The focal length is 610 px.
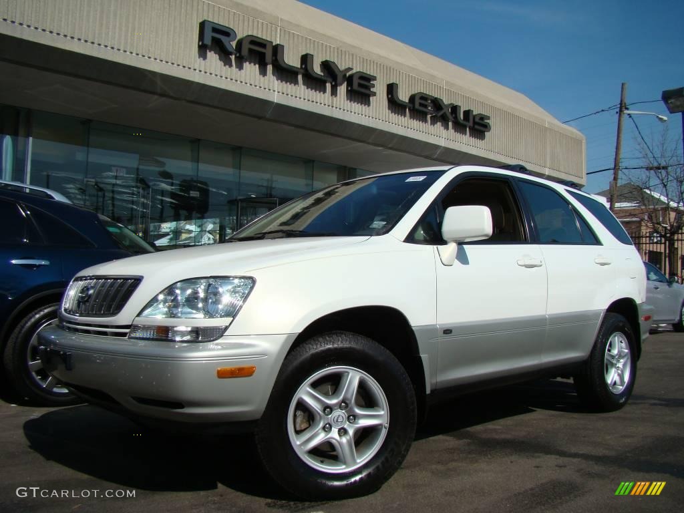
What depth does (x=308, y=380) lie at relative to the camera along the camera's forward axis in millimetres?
2891

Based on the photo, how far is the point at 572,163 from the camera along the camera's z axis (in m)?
19.9

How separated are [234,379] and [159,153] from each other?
1198 centimetres

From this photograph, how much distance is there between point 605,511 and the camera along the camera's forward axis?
2918 millimetres

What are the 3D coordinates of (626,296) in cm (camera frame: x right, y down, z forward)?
(234, 33, 501)

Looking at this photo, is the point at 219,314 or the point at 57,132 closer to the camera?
the point at 219,314

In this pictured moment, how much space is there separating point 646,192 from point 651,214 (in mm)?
1140

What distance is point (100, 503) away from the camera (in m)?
2.91

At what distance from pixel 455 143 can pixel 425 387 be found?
12.9 meters

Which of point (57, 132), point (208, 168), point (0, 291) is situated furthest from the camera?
point (208, 168)

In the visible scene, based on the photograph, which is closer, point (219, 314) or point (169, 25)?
point (219, 314)

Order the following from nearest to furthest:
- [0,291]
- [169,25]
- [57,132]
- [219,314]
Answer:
[219,314], [0,291], [169,25], [57,132]

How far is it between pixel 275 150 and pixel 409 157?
340 cm

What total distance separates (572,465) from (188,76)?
360 inches

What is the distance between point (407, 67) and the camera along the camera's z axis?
47.4 feet

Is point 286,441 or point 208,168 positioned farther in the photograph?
point 208,168

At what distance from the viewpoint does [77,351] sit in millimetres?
2941

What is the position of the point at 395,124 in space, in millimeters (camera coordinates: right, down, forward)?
(1239, -3039, 14055)

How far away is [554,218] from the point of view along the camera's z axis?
4.70 m

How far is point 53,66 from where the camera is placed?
9.62 meters

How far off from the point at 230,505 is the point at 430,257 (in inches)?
66.2

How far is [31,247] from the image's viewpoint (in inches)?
189

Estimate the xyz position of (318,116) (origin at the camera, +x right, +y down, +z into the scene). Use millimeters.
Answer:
(-489, -2883, 12570)
